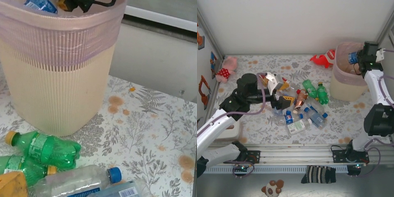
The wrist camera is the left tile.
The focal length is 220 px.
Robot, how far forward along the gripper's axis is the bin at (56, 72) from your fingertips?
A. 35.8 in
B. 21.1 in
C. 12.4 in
C

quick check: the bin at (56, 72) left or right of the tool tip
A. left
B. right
A

